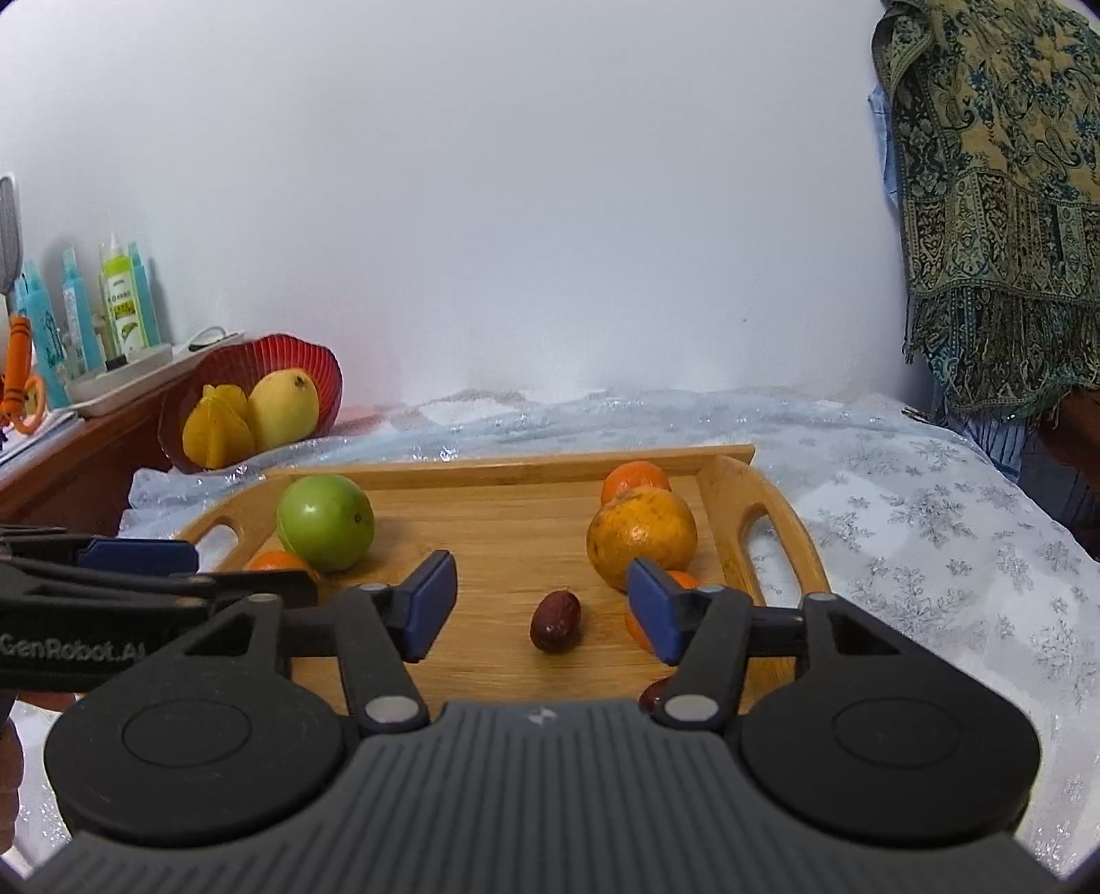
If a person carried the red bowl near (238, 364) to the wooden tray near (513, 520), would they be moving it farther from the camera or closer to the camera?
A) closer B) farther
A
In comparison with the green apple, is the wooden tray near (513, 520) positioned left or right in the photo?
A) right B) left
A
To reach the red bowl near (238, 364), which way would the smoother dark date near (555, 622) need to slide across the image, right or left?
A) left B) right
A
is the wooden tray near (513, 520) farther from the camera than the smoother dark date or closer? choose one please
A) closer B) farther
B
